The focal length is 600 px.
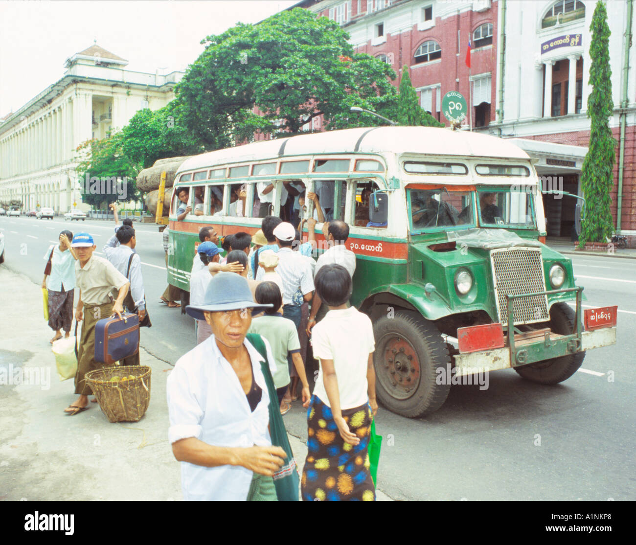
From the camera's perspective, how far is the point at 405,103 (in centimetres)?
3303

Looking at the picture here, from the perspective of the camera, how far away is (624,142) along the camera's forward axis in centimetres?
2703

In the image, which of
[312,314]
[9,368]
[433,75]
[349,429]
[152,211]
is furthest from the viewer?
[433,75]

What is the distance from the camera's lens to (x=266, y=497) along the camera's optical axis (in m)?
2.59

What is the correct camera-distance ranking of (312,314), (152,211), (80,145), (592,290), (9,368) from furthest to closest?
(80,145) > (152,211) > (592,290) > (9,368) > (312,314)

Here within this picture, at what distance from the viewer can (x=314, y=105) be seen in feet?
119

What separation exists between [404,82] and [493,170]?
28144mm

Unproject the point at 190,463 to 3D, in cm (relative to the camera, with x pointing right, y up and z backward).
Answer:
(-52, -78, -245)

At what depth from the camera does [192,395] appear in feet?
7.88

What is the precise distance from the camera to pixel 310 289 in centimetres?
601

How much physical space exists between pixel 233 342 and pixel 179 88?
1271 inches

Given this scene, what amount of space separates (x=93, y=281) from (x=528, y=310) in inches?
167

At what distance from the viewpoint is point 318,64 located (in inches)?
1219

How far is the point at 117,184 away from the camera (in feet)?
200

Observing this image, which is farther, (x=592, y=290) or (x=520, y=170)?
(x=592, y=290)

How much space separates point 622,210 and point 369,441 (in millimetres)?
27913

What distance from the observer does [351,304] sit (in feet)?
21.6

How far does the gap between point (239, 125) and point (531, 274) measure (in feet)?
95.3

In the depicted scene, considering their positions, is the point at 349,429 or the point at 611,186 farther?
the point at 611,186

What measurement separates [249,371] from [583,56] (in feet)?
101

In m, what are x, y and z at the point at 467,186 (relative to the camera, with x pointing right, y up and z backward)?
(1.61, 0.92, -6.46)

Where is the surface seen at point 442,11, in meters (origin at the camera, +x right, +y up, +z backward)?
(7.48, 15.66, -35.97)
